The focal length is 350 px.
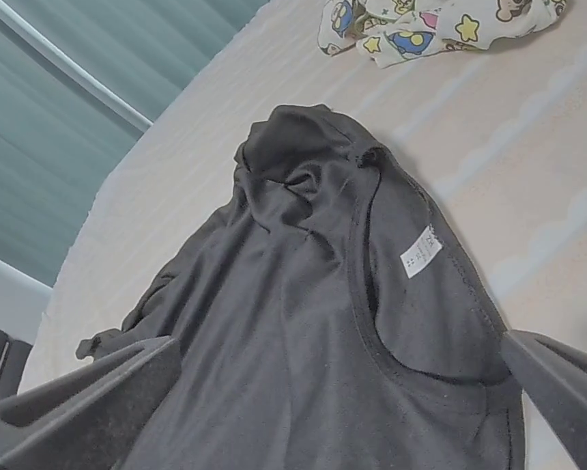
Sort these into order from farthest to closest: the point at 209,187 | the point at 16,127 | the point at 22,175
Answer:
the point at 22,175 → the point at 16,127 → the point at 209,187

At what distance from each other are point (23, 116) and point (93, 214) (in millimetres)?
876

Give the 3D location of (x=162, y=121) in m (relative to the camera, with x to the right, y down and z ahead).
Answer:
(-0.496, -0.405, 1.236)

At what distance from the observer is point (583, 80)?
0.557 ft

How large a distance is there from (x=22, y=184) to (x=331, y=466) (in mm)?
2329

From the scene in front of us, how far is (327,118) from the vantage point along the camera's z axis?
0.878ft

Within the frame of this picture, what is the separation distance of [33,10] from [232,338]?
5.893 feet

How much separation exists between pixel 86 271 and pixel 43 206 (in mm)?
1490

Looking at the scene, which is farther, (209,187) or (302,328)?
(209,187)

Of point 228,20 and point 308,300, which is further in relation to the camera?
point 228,20

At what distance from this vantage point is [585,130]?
0.160m

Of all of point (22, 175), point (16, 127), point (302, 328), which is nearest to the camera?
point (302, 328)

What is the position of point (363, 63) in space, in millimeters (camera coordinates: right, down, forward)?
(81, -201, 379)

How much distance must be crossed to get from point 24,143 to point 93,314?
5.262 ft

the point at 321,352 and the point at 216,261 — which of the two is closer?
the point at 321,352

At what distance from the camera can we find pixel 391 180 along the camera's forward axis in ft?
0.819

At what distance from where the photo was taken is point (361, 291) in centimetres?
22.8

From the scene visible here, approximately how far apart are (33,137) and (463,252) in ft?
7.044

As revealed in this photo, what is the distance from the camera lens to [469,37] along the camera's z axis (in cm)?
22.8

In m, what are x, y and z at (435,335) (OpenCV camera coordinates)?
(0.075, 0.056, 0.181)

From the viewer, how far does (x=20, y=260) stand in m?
2.199

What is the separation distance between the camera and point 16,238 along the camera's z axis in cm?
207.0

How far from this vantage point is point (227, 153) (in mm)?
547
